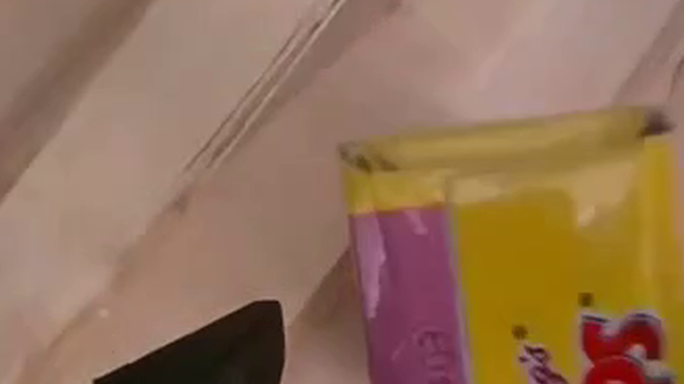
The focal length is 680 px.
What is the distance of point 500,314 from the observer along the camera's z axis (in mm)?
74

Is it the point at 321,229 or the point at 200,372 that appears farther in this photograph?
the point at 321,229

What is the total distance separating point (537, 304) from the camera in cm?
7.4

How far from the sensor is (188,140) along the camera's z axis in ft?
0.686

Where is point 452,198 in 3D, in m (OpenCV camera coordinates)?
(0.013, 0.001, 0.077)

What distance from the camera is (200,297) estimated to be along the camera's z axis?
207 millimetres

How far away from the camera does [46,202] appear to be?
0.212m

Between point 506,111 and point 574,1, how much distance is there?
0.132 ft

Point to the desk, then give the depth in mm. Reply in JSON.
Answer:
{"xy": [53, 65], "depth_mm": 213}

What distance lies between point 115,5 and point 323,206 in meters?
0.085

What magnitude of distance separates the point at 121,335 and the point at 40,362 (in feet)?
0.080

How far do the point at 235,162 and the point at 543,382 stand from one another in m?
0.147

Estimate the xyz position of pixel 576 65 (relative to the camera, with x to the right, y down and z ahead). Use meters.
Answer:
(0.072, -0.039, 0.198)

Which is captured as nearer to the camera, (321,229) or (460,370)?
(460,370)

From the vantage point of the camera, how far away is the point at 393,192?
0.078m

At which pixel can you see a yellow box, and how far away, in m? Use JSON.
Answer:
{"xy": [560, 353], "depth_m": 0.073}

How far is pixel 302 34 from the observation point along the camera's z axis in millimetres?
207

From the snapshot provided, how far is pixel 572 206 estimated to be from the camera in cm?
7.5
